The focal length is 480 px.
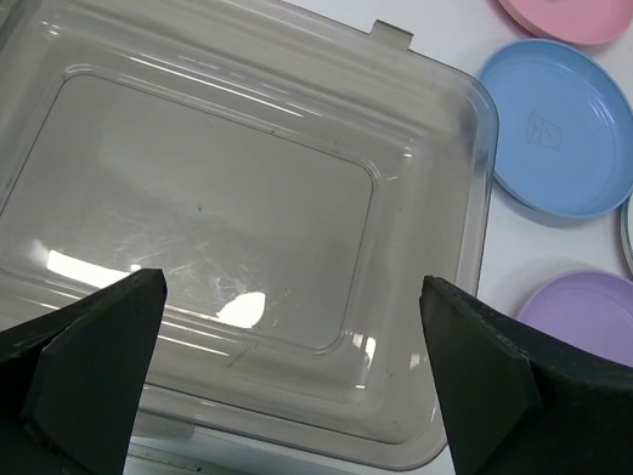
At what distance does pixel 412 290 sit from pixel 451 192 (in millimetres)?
93

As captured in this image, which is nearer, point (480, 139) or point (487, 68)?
point (480, 139)

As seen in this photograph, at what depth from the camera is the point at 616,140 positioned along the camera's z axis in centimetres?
51.4

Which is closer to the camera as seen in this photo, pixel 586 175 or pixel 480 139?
pixel 480 139

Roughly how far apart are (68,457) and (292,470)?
1.039 feet

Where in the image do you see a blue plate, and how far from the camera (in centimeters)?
(558, 129), 50.7 centimeters

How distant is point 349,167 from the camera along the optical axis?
44.3 cm

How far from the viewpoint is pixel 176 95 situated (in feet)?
1.377

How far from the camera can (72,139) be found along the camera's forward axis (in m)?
0.390

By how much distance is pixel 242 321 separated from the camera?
0.388m

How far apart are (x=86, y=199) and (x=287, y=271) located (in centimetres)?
17.3

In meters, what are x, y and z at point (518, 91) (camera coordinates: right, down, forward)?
(0.215, -0.155, 0.506)

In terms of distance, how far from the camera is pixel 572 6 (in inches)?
22.15

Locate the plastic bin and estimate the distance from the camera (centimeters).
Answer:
(473, 153), 38.4 centimeters

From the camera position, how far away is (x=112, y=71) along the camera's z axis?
0.411 m

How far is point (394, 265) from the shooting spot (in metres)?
0.430

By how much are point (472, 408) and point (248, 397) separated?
299 mm

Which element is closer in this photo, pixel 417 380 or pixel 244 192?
pixel 417 380

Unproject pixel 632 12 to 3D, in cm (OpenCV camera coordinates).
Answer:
(37.4, -26.6, 56.2)
